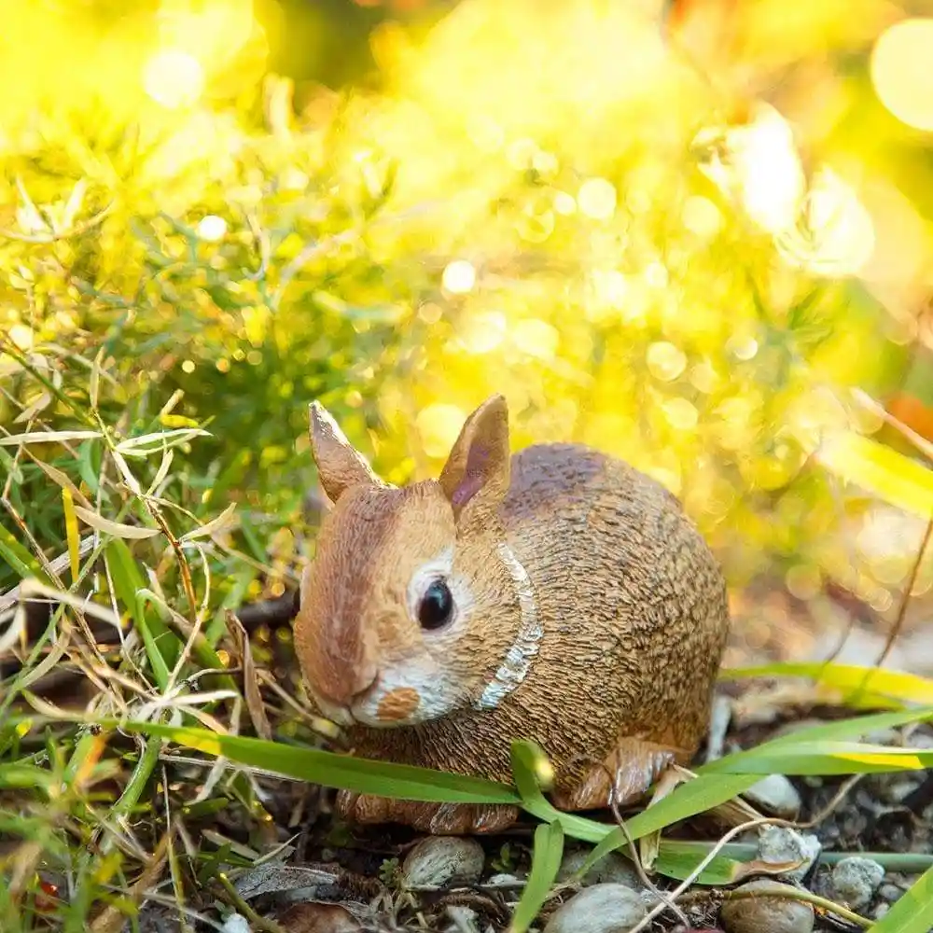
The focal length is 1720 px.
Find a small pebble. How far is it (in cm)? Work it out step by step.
Position in the image: (600, 870)
Endpoints: (561, 863), (640, 879)
Apparent size = √((640 − 561)² + (879 − 863)²) = 81 px
Physical size ≈ 1.5 cm
Distance from the camera = focal length × physical size / apparent size = 1720 × 1.5 / 81 = 31.9 cm
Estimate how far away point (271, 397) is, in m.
0.385
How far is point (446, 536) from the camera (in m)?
0.313
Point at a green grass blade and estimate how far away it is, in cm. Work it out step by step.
Position in the image: (336, 767)
Endpoints: (115, 725), (518, 800)
Apparent size = √((518 − 115)² + (800 − 725)²) = 410 px
Physical size ≈ 7.3 cm
Distance from the camera = focal length × physical size / apparent size = 1720 × 7.3 / 410 = 30.6 cm
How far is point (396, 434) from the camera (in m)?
0.416
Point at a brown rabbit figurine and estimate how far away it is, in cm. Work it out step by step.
Position in the image: (508, 619)
Endpoints: (306, 575), (717, 668)
Apparent size = √((717 − 306)² + (668 − 575)²) = 421 px
Physical size ≈ 7.9 cm
Distance from the camera = focal length × physical size / apparent size = 1720 × 7.9 / 421 = 32.3 cm
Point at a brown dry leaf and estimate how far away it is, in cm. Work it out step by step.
Position in the image: (249, 678)
Endpoints: (229, 609), (265, 738)
Apparent size = √((265 − 229)² + (738 − 609)²) = 134 px
Physical size ≈ 2.6 cm
Distance from the camera = focal length × physical size / apparent size = 1720 × 2.6 / 134 = 33.4 cm
